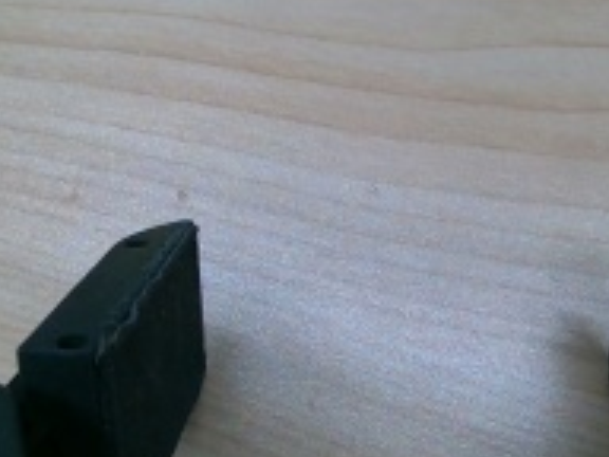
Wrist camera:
what is distance of pixel (337, 106) to the camera
Answer in a sentence.
=> The depth is 0.130 m.
Looking at this photo, what's the depth of pixel (128, 198)? Tell me briefly.
=> 0.122 m or so.
How much further from the camera does pixel (366, 90) appear to be than pixel (471, 385)? Answer in a sentence.
=> Pixel (366, 90) is 0.031 m farther back.
Which is the far one, pixel (458, 325) or pixel (534, 42)? Answer in a sentence.
=> Pixel (534, 42) is farther.
Checking: how far is pixel (582, 147) from my camera right now? Tell me briefly.
=> Approximately 0.122 m.
